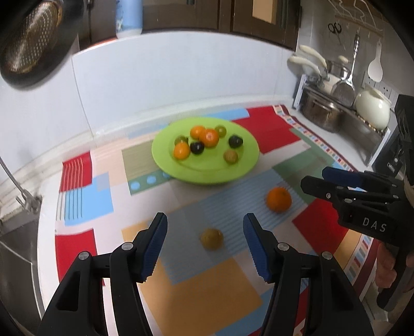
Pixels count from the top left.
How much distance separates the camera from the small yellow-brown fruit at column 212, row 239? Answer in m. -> 0.18
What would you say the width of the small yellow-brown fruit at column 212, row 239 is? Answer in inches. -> 1
